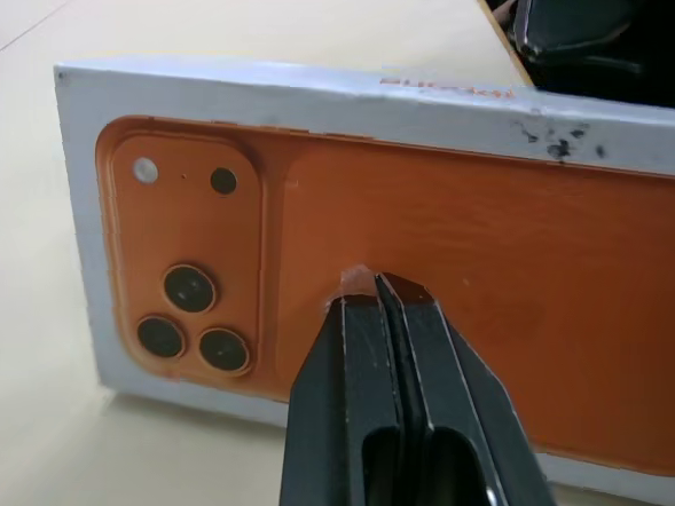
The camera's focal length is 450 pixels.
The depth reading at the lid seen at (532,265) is 9.7 cm.
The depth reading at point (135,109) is 9.8 cm.
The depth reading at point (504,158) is 9.0 cm.
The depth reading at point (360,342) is 6.9 cm.
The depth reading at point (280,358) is 11.7 cm.
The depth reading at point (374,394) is 6.1 cm.
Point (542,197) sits 9.2 cm from the camera.
